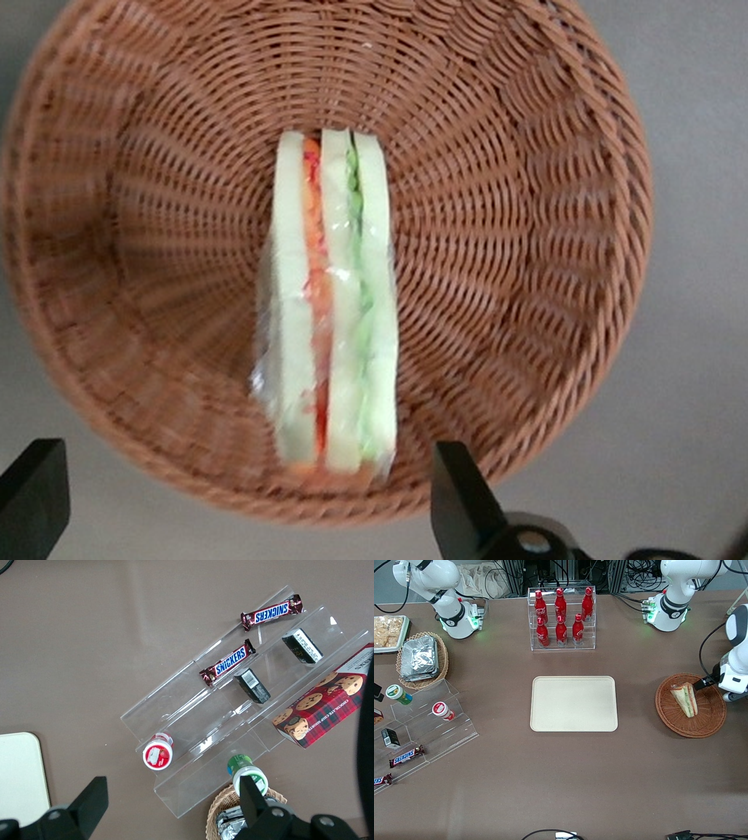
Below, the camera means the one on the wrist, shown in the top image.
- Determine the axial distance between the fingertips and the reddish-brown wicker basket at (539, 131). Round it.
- 14 cm
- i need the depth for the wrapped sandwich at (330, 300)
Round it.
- 25 cm
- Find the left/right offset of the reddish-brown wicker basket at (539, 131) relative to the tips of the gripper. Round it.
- Right by 12 cm
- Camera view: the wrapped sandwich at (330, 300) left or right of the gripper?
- Right
